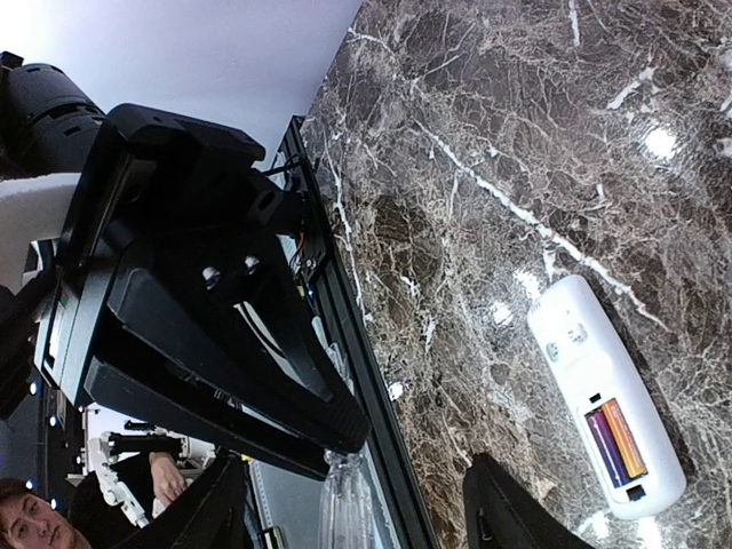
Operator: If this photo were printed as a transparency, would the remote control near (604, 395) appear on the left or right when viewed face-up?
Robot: right
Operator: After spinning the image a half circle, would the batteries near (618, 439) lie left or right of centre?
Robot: left
